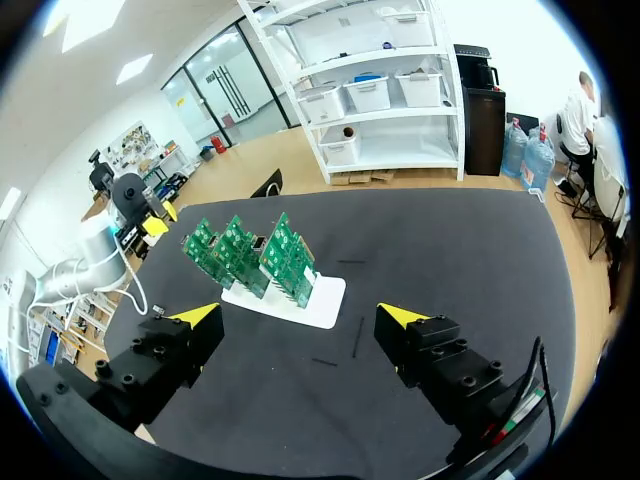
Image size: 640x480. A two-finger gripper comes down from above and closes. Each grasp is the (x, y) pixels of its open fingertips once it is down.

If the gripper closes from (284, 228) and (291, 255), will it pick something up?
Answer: No

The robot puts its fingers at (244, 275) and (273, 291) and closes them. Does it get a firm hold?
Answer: No

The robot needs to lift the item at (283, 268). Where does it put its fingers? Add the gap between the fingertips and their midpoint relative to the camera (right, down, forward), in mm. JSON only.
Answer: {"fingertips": [[262, 281], [291, 224]], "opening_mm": 77, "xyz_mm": [-31, 19, 228]}

